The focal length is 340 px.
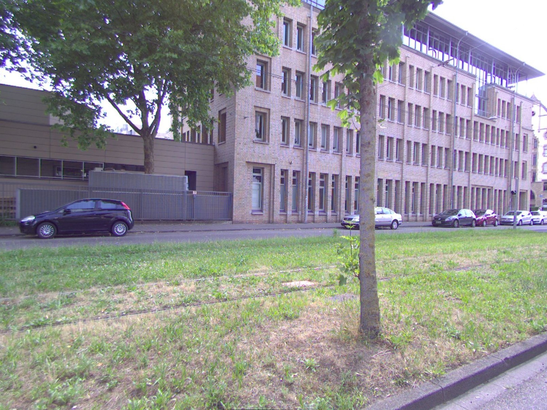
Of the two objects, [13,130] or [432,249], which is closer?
[432,249]

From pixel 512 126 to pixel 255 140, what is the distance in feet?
122

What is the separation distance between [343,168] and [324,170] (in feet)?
6.08

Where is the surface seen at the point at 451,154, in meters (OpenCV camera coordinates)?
(18.28, -4.97, 35.61)

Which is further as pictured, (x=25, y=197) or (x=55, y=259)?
(x=25, y=197)

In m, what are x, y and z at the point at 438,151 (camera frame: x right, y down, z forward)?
(16.37, -5.11, 34.34)

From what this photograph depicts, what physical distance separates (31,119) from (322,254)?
72.4ft

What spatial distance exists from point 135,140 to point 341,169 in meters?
15.1

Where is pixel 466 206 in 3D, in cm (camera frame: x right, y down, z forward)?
(2056, 17, 3694)

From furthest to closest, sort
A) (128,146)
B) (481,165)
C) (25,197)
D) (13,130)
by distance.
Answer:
(481,165) → (128,146) → (13,130) → (25,197)

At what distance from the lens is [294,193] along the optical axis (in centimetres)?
2457

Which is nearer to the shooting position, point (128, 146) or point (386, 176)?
point (128, 146)

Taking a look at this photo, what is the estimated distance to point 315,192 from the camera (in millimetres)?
25150

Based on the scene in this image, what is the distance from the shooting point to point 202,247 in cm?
958

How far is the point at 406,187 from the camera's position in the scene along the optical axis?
31455mm

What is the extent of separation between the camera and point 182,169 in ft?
74.1

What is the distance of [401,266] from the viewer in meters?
7.87

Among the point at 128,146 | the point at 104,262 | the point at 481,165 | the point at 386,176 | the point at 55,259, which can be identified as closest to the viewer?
the point at 104,262

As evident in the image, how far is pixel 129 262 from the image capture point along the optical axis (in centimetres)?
676

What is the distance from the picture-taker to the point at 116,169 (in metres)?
17.5

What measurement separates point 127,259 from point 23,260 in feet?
6.56

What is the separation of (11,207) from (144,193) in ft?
22.0

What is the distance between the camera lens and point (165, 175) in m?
19.0
